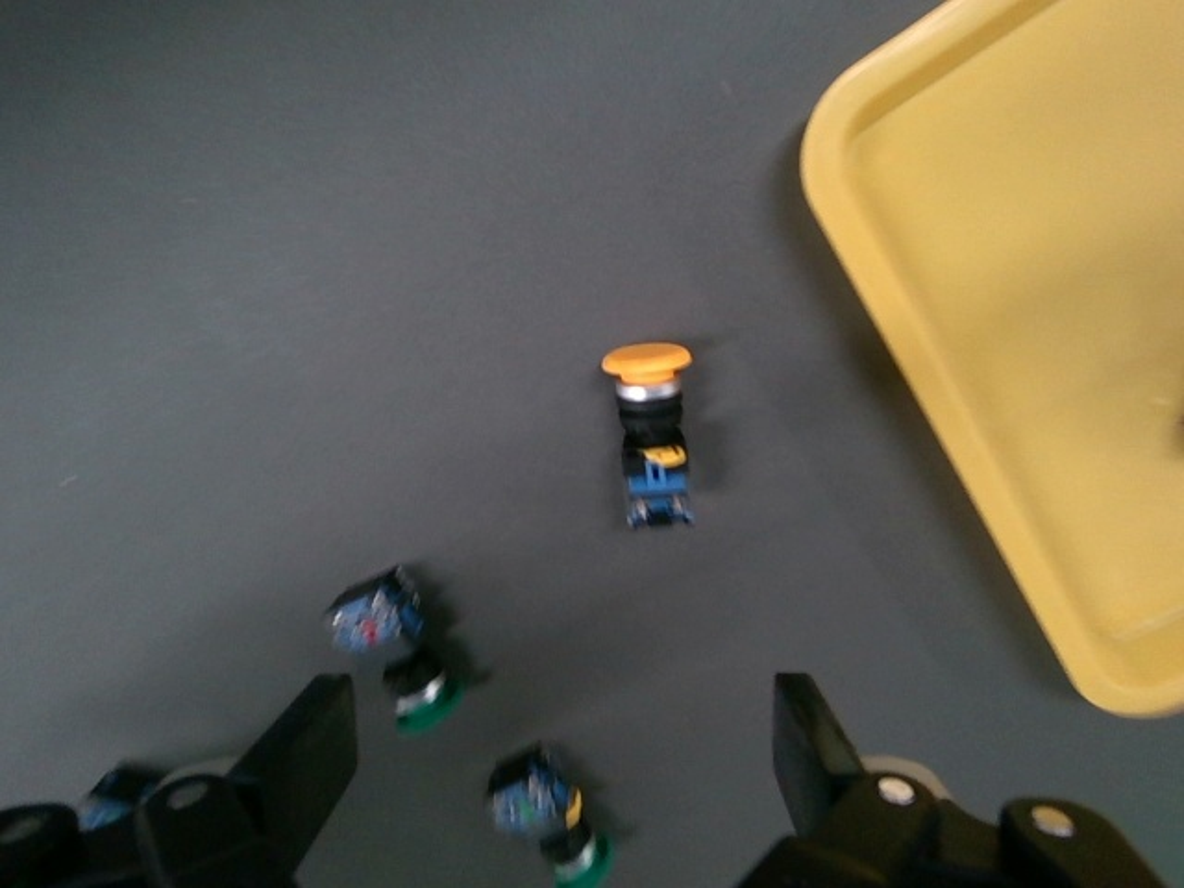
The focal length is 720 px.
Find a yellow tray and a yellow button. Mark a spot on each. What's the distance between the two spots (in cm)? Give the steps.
Yellow tray: at (992, 165), depth ~ 29.4 cm
Yellow button: at (648, 361), depth ~ 30.1 cm
Difference across the image ~ 16.4 cm
Depth difference = 30.1 - 29.4 = 0.7 cm
Straight-line distance = sqrt(difference across the image**2 + depth difference**2) = sqrt(16.4**2 + 0.7**2) = 16.4 cm
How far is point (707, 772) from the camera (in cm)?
40.5
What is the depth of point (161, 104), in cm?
30.4
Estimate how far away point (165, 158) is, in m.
0.31
